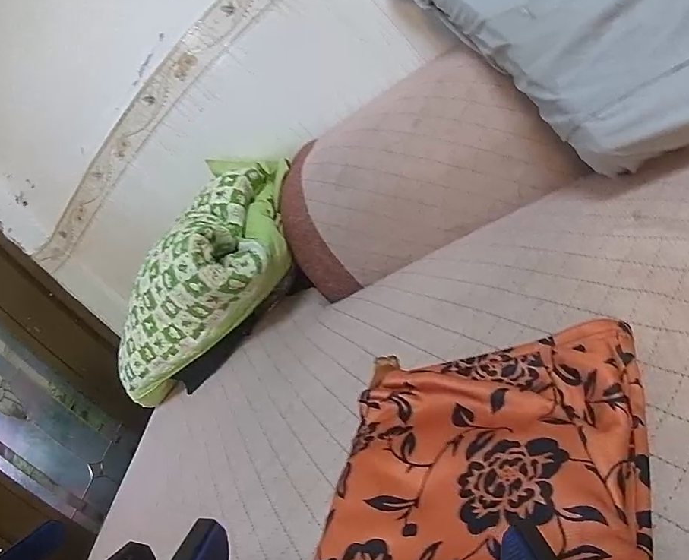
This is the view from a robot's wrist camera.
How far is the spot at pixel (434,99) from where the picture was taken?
Maybe 26.1 inches.
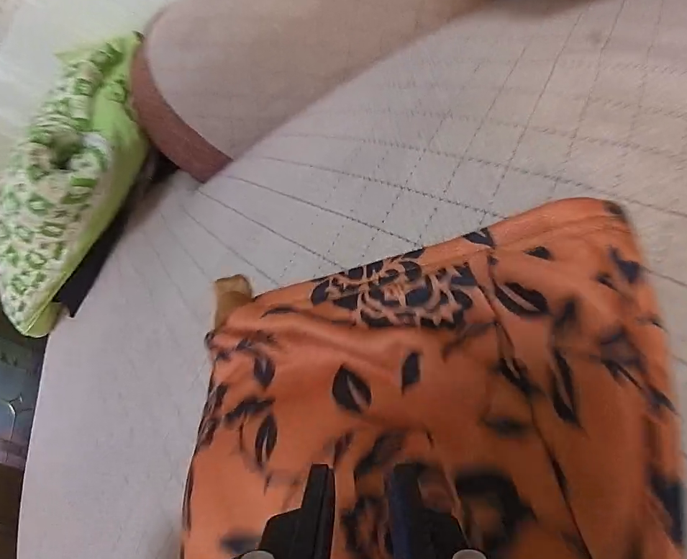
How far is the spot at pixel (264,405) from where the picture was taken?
Maybe 8.5 inches.
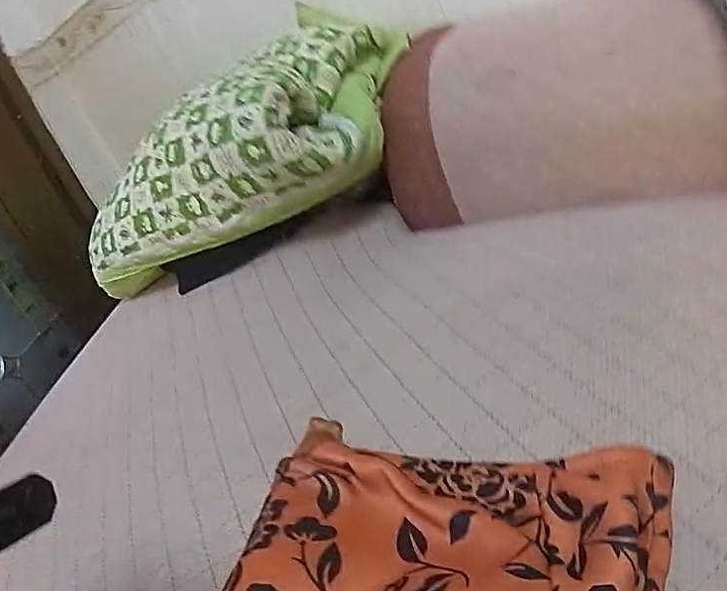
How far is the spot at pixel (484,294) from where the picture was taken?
Maybe 22.8 inches.
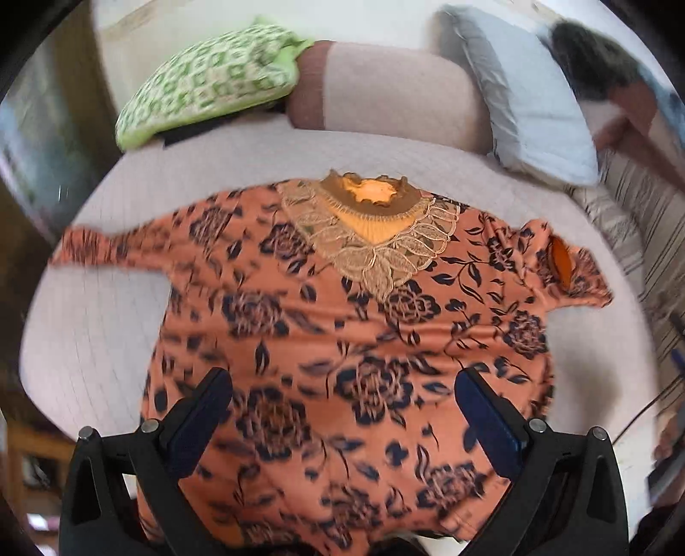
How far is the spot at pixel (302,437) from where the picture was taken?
Maybe 8.5 inches.
